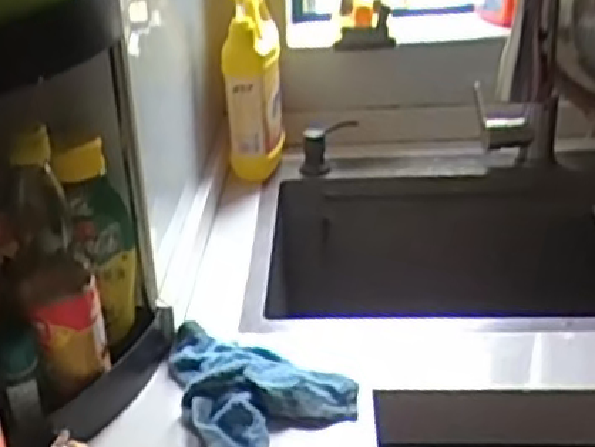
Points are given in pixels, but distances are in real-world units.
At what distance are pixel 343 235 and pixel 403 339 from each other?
0.41m

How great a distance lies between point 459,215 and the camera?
1217 mm

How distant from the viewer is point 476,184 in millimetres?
1200

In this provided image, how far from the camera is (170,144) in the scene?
115.4cm

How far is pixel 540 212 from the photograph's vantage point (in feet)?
3.98

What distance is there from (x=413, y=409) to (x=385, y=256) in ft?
1.60

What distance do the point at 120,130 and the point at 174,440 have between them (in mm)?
259

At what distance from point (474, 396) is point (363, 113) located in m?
0.58

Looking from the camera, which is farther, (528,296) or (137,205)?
(528,296)

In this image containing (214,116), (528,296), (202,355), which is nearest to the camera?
(202,355)

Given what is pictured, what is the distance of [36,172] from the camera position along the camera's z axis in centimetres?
66.2

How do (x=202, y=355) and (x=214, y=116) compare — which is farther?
(x=214, y=116)

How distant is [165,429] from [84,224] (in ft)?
0.60

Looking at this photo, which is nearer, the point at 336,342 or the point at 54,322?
the point at 54,322

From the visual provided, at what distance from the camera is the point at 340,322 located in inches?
33.22

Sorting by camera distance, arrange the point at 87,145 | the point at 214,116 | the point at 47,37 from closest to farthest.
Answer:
the point at 47,37, the point at 87,145, the point at 214,116

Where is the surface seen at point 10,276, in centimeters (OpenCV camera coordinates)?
(-24.0, 4.4, 73.3)

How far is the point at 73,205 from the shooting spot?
0.70m

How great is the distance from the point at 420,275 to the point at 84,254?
2.097 ft

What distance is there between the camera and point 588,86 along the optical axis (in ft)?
4.01

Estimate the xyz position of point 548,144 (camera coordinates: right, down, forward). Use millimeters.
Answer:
(326, -102, 1206)

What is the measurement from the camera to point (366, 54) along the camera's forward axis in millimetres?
1268

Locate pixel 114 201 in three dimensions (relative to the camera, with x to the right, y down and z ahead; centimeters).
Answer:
(-15.3, -1.9, 74.1)
